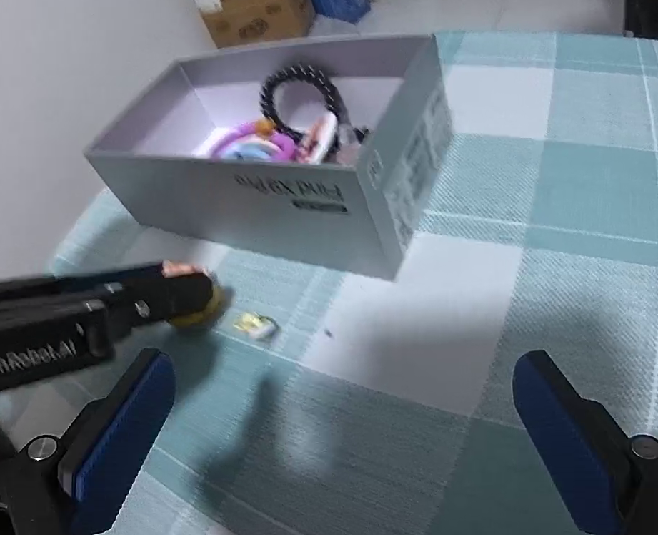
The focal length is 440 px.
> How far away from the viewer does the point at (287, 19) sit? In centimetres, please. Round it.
about 100 centimetres
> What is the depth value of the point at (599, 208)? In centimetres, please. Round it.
about 17 centimetres
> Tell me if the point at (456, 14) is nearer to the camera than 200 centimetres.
yes
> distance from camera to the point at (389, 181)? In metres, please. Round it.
about 0.16 metres
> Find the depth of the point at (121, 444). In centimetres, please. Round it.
about 8 centimetres
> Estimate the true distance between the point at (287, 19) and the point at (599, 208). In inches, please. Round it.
about 42 inches
